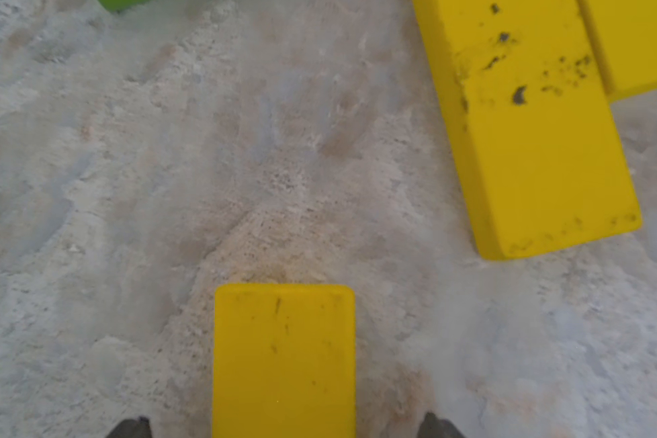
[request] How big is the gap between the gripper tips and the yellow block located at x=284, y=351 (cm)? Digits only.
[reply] 1.9
